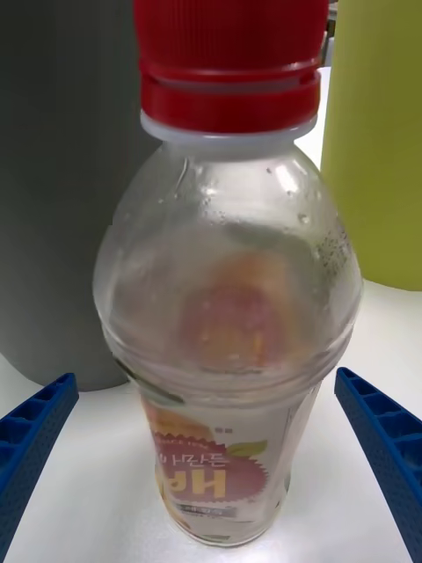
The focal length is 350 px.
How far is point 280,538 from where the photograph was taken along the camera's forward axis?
16.3 cm

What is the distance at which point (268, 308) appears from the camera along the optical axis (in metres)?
0.065

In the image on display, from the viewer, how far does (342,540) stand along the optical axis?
16.1cm

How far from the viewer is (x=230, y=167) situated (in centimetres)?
6.1

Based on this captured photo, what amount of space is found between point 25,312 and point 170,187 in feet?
0.430

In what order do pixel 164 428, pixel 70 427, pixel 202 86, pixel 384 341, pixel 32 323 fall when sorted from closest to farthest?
pixel 202 86 → pixel 164 428 → pixel 32 323 → pixel 70 427 → pixel 384 341

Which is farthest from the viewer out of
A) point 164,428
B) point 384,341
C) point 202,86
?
point 384,341

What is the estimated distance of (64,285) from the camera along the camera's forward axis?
153 mm

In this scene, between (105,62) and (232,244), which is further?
(105,62)

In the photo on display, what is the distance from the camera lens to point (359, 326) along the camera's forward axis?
0.853 feet

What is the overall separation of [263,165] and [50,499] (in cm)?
20.1

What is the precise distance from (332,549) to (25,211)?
197 millimetres

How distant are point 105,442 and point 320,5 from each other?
215 millimetres

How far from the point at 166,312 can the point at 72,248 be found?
0.088 meters

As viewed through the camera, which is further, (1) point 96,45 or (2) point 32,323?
(2) point 32,323

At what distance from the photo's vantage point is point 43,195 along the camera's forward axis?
0.120m

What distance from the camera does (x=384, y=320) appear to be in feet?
0.863

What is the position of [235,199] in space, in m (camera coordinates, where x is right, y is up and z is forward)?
(0.005, 0.015, 0.062)

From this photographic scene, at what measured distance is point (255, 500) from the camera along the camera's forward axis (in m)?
0.123

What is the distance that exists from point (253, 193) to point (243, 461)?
0.076 metres

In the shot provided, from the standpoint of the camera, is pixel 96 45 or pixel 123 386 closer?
pixel 96 45

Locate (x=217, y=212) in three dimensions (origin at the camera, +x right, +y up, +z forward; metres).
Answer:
(0.001, 0.013, 0.063)

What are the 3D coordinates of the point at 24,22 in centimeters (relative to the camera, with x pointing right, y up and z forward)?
(-4.7, 6.6, 8.6)
